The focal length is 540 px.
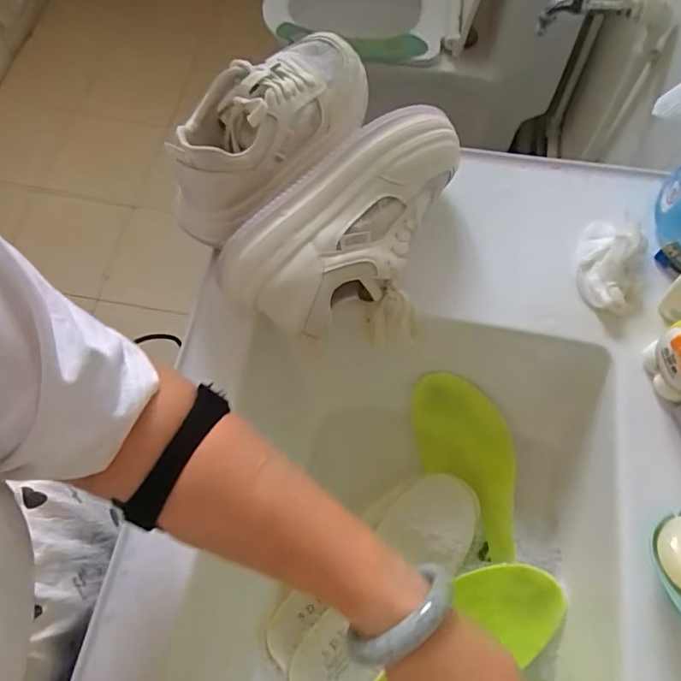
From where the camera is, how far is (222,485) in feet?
0.963

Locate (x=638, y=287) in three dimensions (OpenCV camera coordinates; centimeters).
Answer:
(27.3, -4.9, 49.6)

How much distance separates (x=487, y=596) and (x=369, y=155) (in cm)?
40.1

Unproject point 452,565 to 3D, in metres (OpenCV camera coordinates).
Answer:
(0.104, 0.210, 0.507)

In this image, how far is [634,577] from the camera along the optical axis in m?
0.457

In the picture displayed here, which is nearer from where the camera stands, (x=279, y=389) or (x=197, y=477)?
(x=197, y=477)

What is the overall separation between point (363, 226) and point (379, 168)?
0.167ft

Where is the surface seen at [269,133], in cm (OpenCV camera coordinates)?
(-6.1, -17.8, 46.6)

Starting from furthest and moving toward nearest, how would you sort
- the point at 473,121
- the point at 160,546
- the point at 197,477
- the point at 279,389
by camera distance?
1. the point at 473,121
2. the point at 279,389
3. the point at 160,546
4. the point at 197,477

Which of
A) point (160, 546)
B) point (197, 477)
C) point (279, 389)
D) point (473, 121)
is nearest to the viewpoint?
point (197, 477)

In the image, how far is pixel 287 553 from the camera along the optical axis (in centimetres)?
29.2

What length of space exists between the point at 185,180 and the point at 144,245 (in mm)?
1134

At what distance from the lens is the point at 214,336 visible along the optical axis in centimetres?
53.8

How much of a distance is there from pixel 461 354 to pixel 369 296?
0.106 meters

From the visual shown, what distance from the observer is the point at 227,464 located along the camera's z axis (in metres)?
0.298

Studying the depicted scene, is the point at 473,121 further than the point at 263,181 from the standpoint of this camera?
Yes

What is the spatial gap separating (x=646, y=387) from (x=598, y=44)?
1.003 m

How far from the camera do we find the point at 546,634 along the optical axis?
0.473 meters

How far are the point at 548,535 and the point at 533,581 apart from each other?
49 millimetres

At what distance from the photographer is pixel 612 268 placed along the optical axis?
0.486m

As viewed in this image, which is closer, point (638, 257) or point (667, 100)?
point (667, 100)

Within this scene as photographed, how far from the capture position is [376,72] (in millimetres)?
1193

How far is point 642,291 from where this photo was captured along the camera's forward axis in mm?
499
